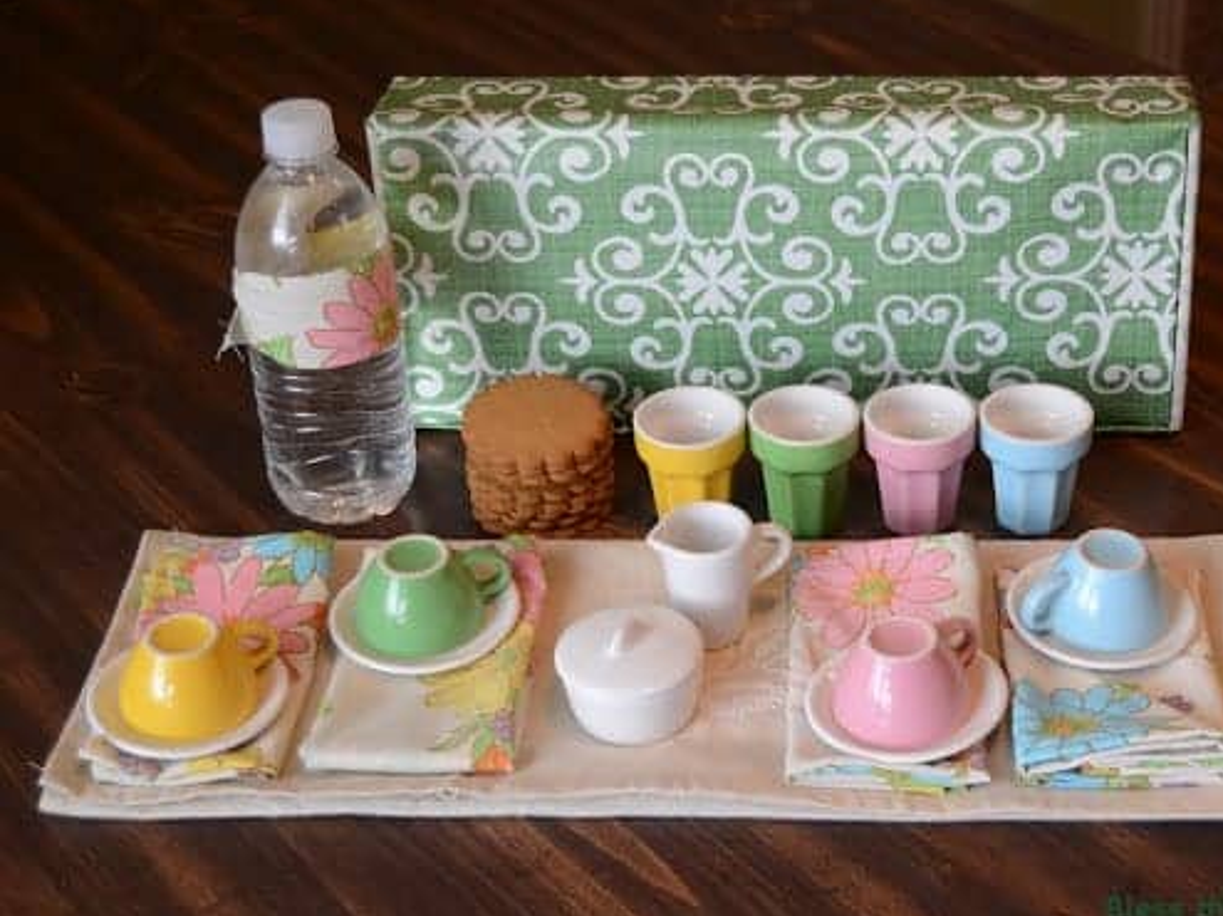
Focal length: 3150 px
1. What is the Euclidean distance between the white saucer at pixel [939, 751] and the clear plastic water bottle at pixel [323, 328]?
1 foot
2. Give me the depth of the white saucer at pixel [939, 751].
4 feet
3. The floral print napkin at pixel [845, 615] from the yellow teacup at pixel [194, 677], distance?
1 foot
